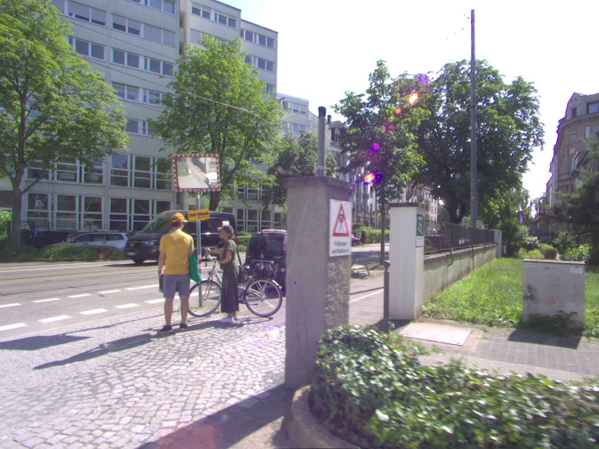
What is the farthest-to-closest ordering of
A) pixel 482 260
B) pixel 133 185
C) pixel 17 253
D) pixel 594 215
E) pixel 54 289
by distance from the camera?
pixel 133 185 → pixel 17 253 → pixel 594 215 → pixel 482 260 → pixel 54 289

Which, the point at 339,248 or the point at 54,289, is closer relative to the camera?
the point at 339,248

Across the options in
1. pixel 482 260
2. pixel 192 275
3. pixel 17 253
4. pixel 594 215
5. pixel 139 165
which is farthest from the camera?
pixel 139 165

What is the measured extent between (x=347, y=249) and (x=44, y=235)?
86.4 feet

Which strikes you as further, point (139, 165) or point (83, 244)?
point (139, 165)

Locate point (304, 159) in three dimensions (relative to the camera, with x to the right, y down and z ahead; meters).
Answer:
(0.64, -6.45, 38.47)

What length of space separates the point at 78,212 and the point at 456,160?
101ft

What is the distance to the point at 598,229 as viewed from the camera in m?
15.0

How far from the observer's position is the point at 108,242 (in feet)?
71.2

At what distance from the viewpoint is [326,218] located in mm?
3360

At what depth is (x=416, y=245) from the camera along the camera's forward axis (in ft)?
19.3

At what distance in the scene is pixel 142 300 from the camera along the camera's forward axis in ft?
28.6

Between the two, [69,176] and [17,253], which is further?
[69,176]

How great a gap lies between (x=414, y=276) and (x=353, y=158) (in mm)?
13507

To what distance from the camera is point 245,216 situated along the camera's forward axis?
4456cm

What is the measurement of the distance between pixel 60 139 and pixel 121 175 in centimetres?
1894

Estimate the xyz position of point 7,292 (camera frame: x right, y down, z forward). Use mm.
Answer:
(-7067, 1593, 9311)

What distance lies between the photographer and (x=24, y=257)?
18636 millimetres

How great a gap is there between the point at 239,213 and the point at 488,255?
39.7 meters

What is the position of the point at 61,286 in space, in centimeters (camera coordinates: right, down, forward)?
(-643, 162, 1032)

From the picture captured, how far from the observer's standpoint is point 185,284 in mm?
5857

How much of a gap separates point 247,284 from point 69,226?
1183 inches

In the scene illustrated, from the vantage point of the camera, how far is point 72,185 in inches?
1216
